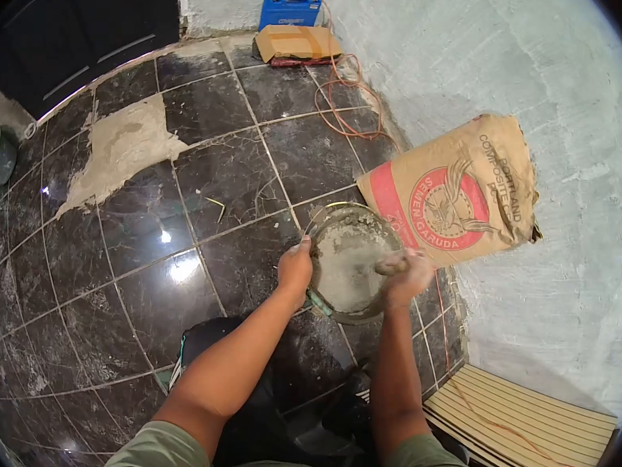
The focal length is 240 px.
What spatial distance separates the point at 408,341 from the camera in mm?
392

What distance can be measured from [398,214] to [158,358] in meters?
0.842

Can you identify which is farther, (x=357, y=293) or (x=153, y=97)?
(x=153, y=97)

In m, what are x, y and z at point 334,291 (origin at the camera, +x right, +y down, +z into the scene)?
(0.060, 0.145, 0.596)

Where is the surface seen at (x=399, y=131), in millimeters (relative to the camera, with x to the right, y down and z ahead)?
(369, -419, 896)

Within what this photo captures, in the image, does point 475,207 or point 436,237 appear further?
point 436,237

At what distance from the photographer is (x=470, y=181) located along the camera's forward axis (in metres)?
0.486

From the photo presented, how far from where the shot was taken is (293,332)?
70.0 centimetres

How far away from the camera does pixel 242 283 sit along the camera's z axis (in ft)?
2.230

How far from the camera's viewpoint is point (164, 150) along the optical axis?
0.660m

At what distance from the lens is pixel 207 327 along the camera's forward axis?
0.397 m

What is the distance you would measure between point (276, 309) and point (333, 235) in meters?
0.280

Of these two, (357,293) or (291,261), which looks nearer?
(291,261)

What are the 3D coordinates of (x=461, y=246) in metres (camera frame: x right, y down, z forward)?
(0.411, 0.033, 0.574)

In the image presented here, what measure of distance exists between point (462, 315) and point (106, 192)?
1487 millimetres

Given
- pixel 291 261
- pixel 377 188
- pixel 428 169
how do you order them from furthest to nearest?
pixel 377 188
pixel 428 169
pixel 291 261

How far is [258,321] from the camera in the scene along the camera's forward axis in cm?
35.9

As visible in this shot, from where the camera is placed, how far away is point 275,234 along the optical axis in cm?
73.0

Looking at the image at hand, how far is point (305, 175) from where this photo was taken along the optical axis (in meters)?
0.782

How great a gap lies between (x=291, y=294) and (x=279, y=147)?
543mm

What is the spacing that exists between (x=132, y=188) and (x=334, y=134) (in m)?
0.725

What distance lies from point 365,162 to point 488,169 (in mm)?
486

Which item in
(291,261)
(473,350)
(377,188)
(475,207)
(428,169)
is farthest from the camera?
(473,350)
